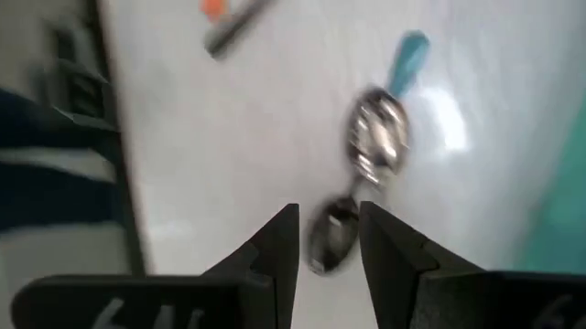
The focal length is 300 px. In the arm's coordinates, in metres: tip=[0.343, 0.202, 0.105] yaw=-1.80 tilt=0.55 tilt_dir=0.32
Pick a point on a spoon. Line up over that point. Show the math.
Spoon: pixel (379, 124)
Where the gripper would land: (358, 208)
Offset right in the image ≈ 0.015 m
Offset up in the image ≈ 0.058 m
Image right, in the arm's axes = (cos(yaw), sin(yaw)) = (cos(-1.80), sin(-1.80)) = (-0.227, -0.974)
Image up, in the arm's axes = (-sin(yaw), cos(yaw)) = (0.974, -0.227)
Move = offset right · image right + offset up · image up = 0.015 · (-0.227, -0.974) + 0.058 · (0.974, -0.227) = (0.053, -0.028) m
Target = tip + move = (0.343, 0.202) + (0.053, -0.028) = (0.396, 0.174) m
Distance to move = √(0.053² + (-0.028)²) = 0.060 m
Lined up before moving (within 0.02 m)? 0.060 ≥ 0.02, so no
